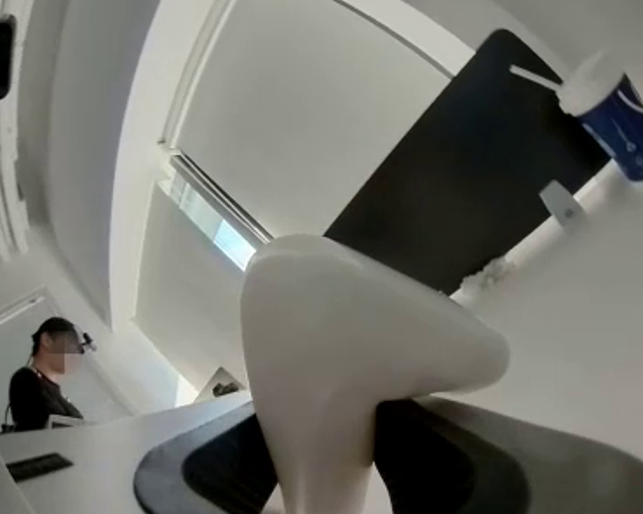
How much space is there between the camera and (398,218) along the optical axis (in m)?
0.398

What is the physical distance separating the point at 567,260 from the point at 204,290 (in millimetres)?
1137

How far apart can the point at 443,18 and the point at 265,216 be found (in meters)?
0.699

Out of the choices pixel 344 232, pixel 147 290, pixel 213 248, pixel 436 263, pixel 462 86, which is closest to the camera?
pixel 462 86

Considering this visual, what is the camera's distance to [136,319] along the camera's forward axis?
156.6cm

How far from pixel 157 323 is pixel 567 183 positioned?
181.2cm

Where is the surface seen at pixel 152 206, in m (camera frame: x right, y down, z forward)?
(-0.720, -0.211, 1.012)

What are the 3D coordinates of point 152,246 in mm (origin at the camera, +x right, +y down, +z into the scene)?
(-790, -46, 1123)

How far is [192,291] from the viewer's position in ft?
3.625

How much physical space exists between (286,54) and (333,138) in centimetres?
27.3

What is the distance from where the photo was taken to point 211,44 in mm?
657

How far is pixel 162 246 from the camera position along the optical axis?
107.9 centimetres

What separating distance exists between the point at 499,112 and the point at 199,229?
944 mm

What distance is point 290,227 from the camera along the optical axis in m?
0.818

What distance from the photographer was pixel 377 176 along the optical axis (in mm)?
383

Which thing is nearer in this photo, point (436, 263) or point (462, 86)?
point (462, 86)

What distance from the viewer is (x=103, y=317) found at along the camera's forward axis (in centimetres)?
150.7

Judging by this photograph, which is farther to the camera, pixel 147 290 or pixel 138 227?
pixel 147 290

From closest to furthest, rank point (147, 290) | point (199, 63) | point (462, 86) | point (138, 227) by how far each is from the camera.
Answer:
point (462, 86) < point (199, 63) < point (138, 227) < point (147, 290)

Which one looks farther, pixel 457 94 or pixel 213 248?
pixel 213 248

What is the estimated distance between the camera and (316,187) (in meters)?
0.728

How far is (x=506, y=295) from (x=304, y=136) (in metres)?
0.613

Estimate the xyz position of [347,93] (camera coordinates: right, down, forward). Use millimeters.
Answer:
(62, -410, 590)
